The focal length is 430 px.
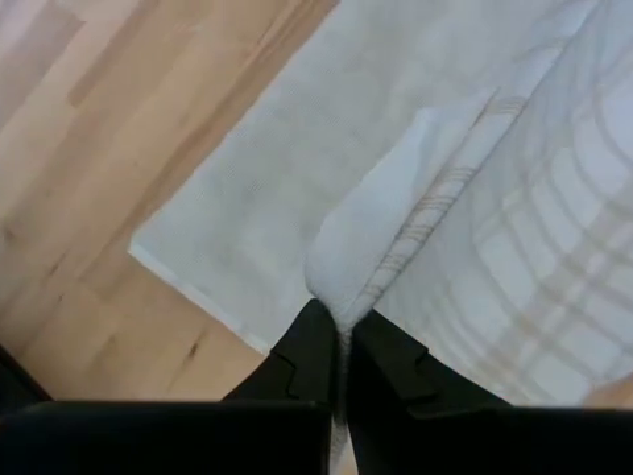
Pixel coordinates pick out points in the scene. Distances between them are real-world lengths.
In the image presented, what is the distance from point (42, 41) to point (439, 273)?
0.337 metres

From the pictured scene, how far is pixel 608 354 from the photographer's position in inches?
8.85

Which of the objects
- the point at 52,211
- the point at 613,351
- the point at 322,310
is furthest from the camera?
the point at 52,211

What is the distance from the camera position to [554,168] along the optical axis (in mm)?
234

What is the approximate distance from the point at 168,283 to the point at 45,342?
0.098 metres

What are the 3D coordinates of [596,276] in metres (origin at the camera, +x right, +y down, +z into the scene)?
(0.142, 0.020, 0.227)

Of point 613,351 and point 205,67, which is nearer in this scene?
point 613,351

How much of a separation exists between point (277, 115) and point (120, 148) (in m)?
0.114

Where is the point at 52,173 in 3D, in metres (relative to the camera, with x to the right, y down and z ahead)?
(-0.191, -0.046, 0.293)

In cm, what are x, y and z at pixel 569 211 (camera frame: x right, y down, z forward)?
(13.0, -1.3, 23.0)

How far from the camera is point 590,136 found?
23.5 centimetres

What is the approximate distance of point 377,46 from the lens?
0.908 ft

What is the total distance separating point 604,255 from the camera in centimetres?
22.8

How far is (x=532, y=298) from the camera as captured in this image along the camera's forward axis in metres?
0.227

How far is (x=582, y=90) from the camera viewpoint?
0.793 ft

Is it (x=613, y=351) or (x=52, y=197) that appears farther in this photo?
(x=52, y=197)

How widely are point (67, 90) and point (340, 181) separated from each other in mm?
218

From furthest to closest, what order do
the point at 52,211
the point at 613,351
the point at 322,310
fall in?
the point at 52,211
the point at 613,351
the point at 322,310

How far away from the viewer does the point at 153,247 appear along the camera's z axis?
263mm

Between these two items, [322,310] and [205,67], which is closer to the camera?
[322,310]

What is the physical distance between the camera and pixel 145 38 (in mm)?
303

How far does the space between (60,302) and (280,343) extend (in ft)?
0.851

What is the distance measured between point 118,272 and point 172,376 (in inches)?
3.07
